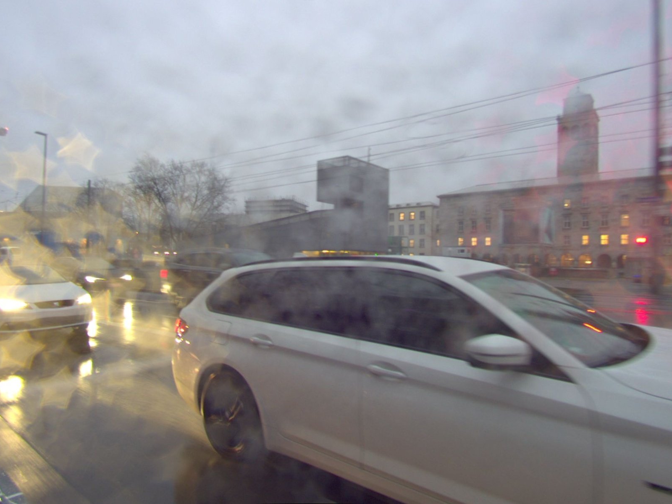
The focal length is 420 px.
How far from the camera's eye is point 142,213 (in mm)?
68906

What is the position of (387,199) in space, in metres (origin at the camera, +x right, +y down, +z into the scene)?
(6.88, -6.85, 56.30)

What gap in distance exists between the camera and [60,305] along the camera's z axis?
7850 millimetres

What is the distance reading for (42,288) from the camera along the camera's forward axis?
791cm

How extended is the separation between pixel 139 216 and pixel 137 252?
18.7 metres

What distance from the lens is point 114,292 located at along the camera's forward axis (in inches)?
580

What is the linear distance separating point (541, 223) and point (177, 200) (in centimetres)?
6120

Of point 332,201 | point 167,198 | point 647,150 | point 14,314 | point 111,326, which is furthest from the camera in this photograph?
point 167,198

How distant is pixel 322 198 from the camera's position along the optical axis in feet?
168

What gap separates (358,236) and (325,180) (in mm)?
7742

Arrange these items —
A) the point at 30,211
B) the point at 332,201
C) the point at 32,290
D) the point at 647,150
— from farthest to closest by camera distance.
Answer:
the point at 332,201, the point at 30,211, the point at 647,150, the point at 32,290

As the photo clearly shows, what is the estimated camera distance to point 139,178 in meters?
69.8

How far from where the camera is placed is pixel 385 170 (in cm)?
5585

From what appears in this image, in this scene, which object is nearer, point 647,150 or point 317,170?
point 647,150

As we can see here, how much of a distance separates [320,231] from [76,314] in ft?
142

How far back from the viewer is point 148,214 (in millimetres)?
76267

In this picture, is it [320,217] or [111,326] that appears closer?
[111,326]

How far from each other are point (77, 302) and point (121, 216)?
66.3 metres

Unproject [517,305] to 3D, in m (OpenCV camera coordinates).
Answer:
(1.36, 0.40, 3.24)

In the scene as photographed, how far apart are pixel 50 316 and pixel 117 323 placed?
294 inches

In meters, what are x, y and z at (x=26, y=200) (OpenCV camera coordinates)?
(-22.06, -3.60, 28.63)

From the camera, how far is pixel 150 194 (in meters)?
70.0

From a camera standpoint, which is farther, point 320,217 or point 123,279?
point 320,217
